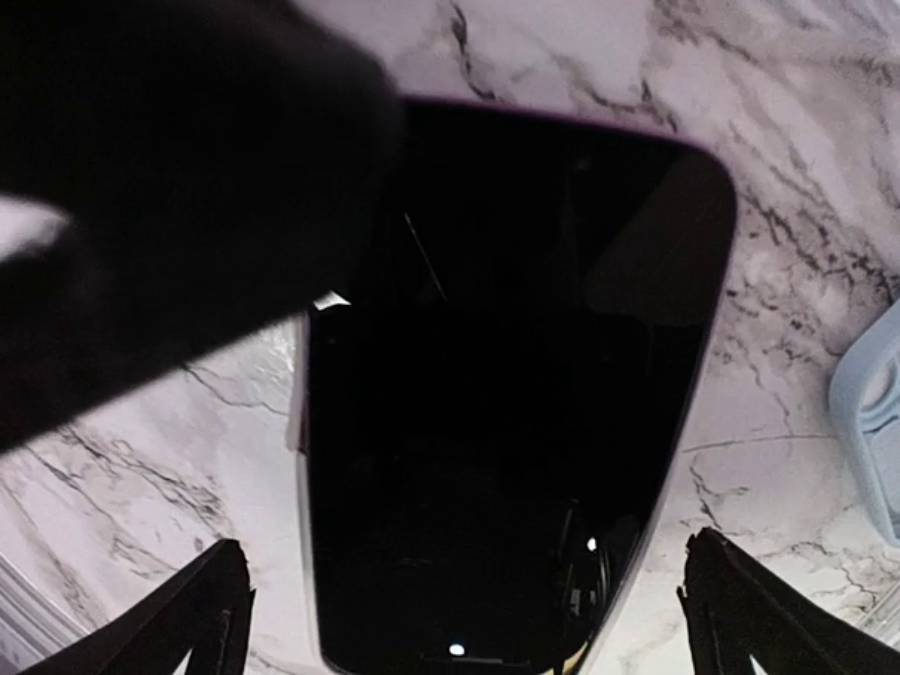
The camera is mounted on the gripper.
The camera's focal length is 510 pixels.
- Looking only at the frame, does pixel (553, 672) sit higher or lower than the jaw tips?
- lower
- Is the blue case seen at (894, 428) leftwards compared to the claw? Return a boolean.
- false
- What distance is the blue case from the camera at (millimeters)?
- approx. 99 millimeters
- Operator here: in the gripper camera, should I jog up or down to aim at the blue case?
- up
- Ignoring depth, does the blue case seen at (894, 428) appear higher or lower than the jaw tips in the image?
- higher
